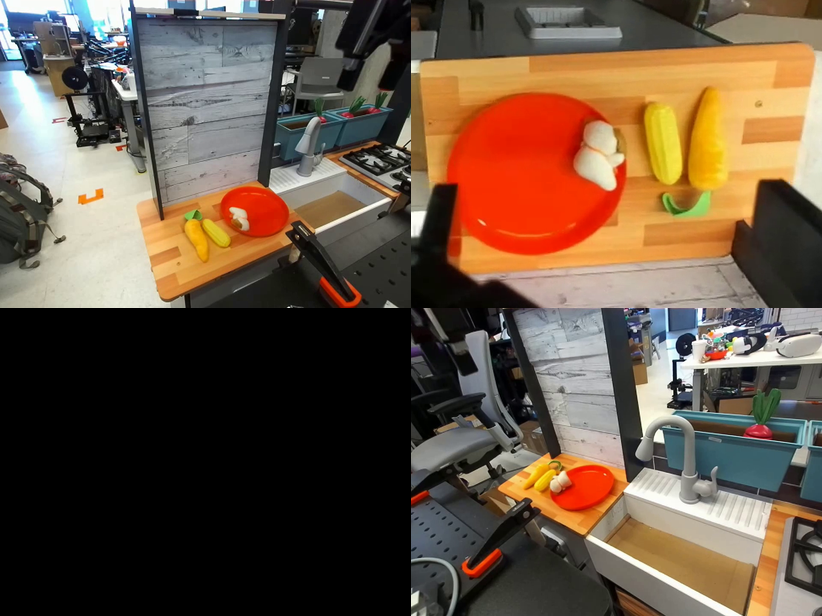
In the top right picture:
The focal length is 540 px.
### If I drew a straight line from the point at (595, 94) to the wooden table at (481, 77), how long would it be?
11.5 centimetres.

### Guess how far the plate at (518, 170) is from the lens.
55.7 centimetres.

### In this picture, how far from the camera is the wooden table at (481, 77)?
51.6 centimetres.

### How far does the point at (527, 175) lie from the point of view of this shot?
56.1 centimetres.

